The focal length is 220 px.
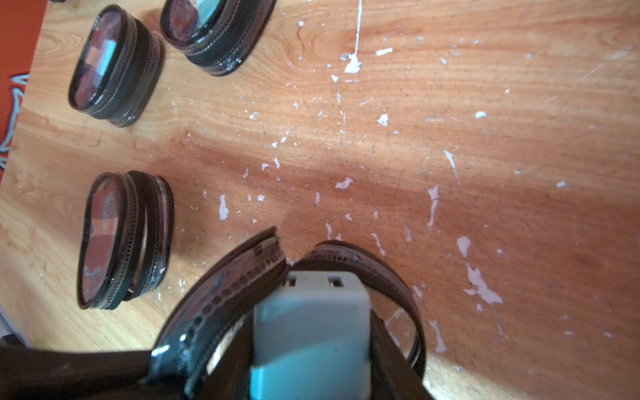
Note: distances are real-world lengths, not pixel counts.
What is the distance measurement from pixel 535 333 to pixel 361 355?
93 mm

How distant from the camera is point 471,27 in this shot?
0.128 m

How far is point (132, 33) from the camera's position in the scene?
211 millimetres

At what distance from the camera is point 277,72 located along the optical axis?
6.99 inches

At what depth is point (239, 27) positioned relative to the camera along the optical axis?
0.172m

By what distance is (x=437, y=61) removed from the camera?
13.3cm

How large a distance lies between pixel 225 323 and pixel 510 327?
0.130 m

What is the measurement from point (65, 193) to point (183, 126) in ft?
0.708

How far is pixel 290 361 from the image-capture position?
71mm

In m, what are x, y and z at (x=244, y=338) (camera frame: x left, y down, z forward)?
(0.024, 0.046, 0.077)

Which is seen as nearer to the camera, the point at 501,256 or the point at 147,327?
the point at 501,256

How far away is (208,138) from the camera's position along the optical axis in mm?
200

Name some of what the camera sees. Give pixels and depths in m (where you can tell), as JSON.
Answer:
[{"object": "teal-blue cube plug adapter", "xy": [312, 312], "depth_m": 0.073}, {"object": "unzipped clear oval case", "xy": [225, 298]}]

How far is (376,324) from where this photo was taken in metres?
0.083

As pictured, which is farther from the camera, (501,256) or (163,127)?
(163,127)

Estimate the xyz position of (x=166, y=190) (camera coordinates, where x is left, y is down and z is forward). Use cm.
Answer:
(13.5, -0.4, 20.6)

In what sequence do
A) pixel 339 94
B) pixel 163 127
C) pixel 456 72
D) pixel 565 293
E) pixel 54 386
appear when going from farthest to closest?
pixel 163 127 > pixel 339 94 > pixel 456 72 > pixel 565 293 > pixel 54 386

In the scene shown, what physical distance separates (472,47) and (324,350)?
16.2 cm
